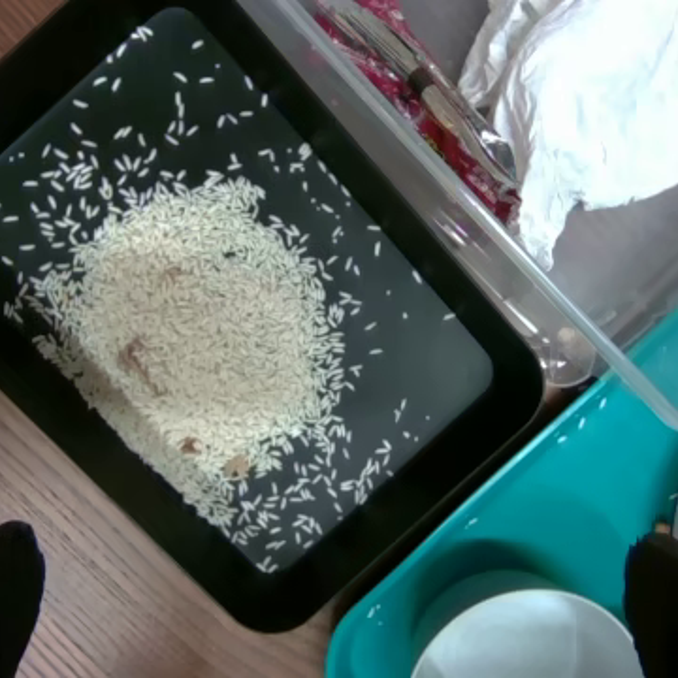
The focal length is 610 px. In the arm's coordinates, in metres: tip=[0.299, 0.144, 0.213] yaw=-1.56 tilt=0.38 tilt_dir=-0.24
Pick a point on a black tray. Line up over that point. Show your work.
Black tray: at (270, 601)
Going straight down, the gripper lands at: (292, 370)
Gap right in the picture ≈ -0.011 m
Gap up in the picture ≈ -0.121 m
Picture right, in the arm's axes = (cos(yaw), sin(yaw)) = (cos(-1.56), sin(-1.56)) = (0.011, -1.000)
Picture up, in the arm's axes = (-sin(yaw), cos(yaw)) = (1.000, 0.011)
Move = gap right × picture right + gap up × picture up = -0.011 × (0.011, -1.000) + (-0.121) × (1.000, 0.011) = (-0.121, 0.010) m
Target = tip + move = (0.299, 0.144) + (-0.121, 0.010) = (0.178, 0.154) m
Length of the move = √((-0.121)² + 0.010²) = 0.121 m
Lined up before moving (within 0.02 m)? 0.121 ≥ 0.02, so no
